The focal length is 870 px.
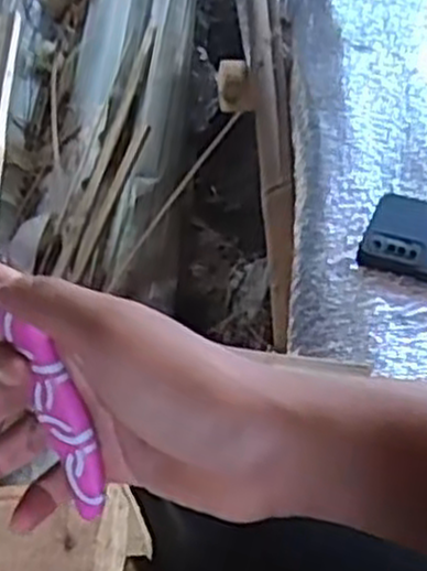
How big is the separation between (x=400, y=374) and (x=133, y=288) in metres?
0.727

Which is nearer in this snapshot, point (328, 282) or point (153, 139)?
point (328, 282)

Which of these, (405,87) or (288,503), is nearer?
(288,503)

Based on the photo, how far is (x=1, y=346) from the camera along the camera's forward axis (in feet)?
1.131

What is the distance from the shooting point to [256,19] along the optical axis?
987mm

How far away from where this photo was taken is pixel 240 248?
1.436 metres

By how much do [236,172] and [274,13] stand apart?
569mm

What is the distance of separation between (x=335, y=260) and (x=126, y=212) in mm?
735

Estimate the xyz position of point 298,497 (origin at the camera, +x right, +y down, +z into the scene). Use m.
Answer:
(0.031, 0.077, 0.308)

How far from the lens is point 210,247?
57.97 inches

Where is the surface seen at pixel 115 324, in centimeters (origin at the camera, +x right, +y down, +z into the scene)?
(-3.3, 1.3, 28.9)

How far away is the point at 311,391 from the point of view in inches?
11.86

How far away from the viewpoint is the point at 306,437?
0.297m

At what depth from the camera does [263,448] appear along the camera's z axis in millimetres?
297

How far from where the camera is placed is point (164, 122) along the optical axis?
1531 mm

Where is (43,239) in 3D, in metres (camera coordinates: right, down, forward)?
(-0.283, -0.075, 1.467)

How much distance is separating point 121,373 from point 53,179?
4.736 ft

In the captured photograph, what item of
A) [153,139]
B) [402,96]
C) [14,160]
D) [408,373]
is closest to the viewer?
[408,373]

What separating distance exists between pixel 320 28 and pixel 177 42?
0.870 meters

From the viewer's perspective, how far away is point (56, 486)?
367mm

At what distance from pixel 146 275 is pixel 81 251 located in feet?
0.463

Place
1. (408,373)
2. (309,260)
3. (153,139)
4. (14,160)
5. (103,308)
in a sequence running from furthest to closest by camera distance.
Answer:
1. (14,160)
2. (153,139)
3. (309,260)
4. (408,373)
5. (103,308)

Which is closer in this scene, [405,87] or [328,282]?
[328,282]
